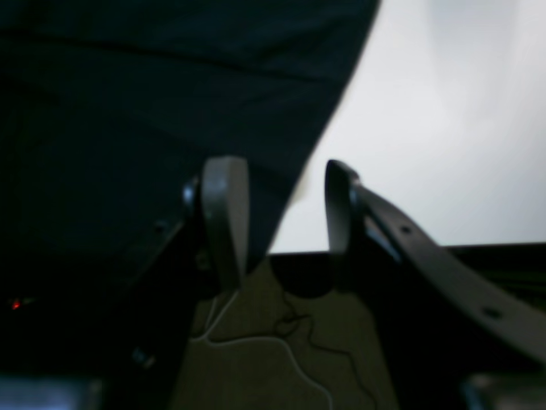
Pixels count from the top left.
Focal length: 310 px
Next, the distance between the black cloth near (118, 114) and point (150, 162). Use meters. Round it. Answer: About 0.03 m, straight-line.
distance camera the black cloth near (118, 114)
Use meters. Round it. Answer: 0.19 m.
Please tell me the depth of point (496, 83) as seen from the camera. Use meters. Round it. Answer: Its depth is about 0.25 m.
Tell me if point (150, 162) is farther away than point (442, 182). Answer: No.
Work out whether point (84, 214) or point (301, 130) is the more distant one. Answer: Point (301, 130) is farther.
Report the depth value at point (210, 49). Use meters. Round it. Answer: That's 0.20 m.
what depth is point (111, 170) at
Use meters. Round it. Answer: 0.18 m.
